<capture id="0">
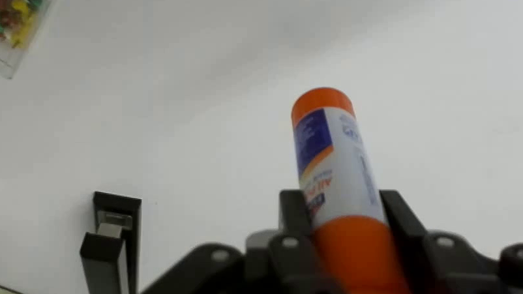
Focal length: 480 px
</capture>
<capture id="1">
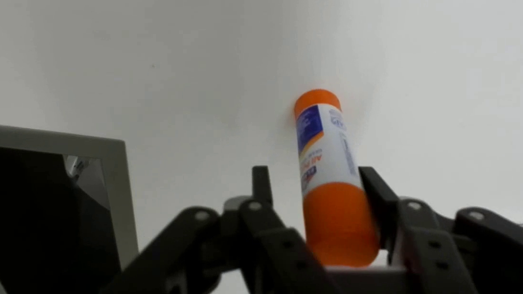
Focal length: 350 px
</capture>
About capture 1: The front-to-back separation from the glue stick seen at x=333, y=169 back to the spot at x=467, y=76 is 4.6 centimetres.
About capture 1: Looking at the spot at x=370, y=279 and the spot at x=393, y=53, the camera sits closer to the spot at x=370, y=279.
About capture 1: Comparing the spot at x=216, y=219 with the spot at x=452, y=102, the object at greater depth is the spot at x=452, y=102.
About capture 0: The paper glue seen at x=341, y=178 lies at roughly 15.8 centimetres from the camera.
